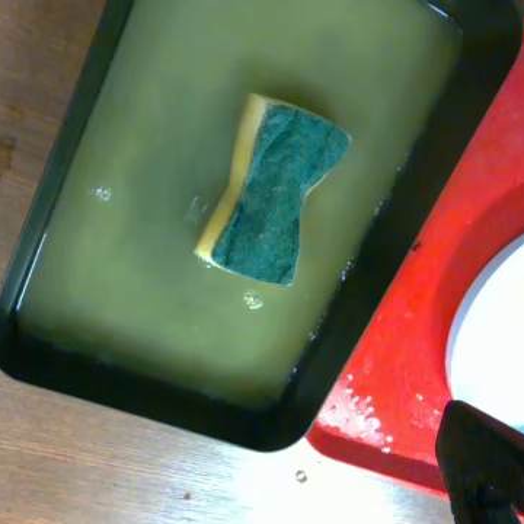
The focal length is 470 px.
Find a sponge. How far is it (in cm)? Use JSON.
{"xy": [291, 146], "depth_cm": 24.0}
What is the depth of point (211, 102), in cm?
25.3
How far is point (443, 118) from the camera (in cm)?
26.2
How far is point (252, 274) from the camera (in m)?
0.255
